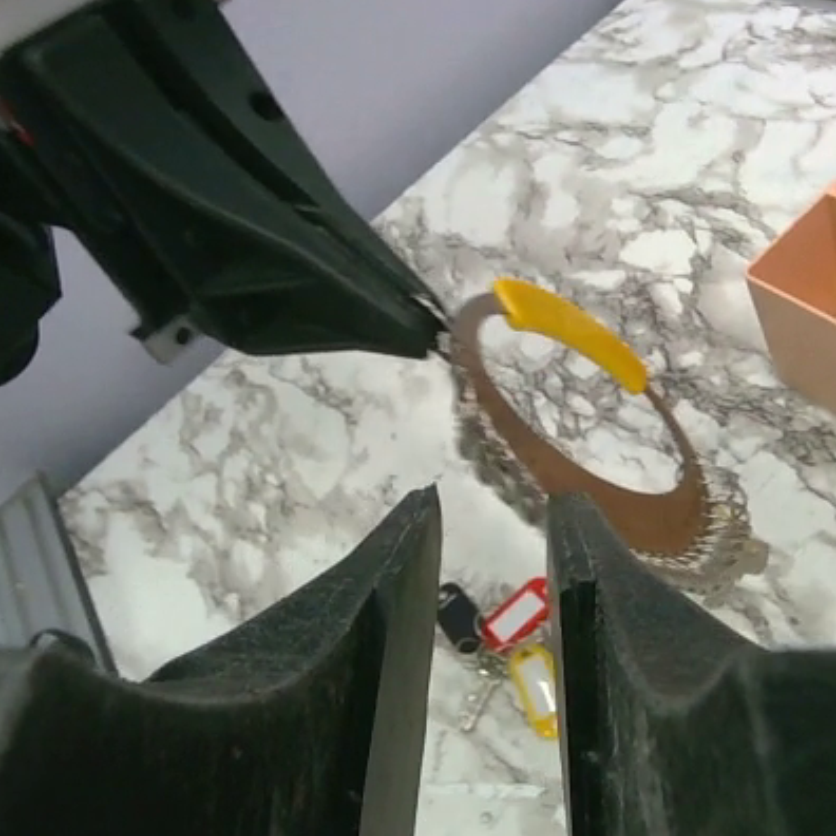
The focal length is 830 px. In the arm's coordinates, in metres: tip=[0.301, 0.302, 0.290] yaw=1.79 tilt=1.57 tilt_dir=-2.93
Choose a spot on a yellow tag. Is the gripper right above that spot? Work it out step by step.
Yellow tag: at (530, 661)
Where the gripper would land: (763, 829)
Gap right in the image ~ -0.100 m
Gap up in the image ~ 0.088 m
Image right, in the arm's axes = (cos(yaw), sin(yaw)) = (cos(1.79), sin(1.79)) = (-0.217, 0.976)
Image up, in the arm's axes = (-sin(yaw), cos(yaw)) = (-0.976, -0.217)
Move = gap right * image right + gap up * image up = -0.100 * (-0.217, 0.976) + 0.088 * (-0.976, -0.217) = (-0.064, -0.117) m
Goal = tip + move = (0.301, 0.302) + (-0.064, -0.117) = (0.237, 0.185) m
Distance to move = sqrt((-0.064)**2 + (-0.117)**2) = 0.133 m
Lined up (within 0.02 m)? 0.133 >= 0.02, so no
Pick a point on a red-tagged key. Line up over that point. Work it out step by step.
Red-tagged key: at (520, 615)
Where the gripper would land: (763, 829)
Gap right in the image ~ -0.106 m
Gap up in the image ~ 0.115 m
Image right, in the arm's axes = (cos(yaw), sin(yaw)) = (cos(1.79), sin(1.79)) = (-0.217, 0.976)
Image up, in the arm's axes = (-sin(yaw), cos(yaw)) = (-0.976, -0.217)
Move = gap right * image right + gap up * image up = -0.106 * (-0.217, 0.976) + 0.115 * (-0.976, -0.217) = (-0.089, -0.128) m
Goal = tip + move = (0.301, 0.302) + (-0.089, -0.128) = (0.212, 0.174) m
Distance to move = sqrt((-0.089)**2 + (-0.128)**2) = 0.156 m
Lined up before moving (within 0.02 m)? 0.156 >= 0.02, so no
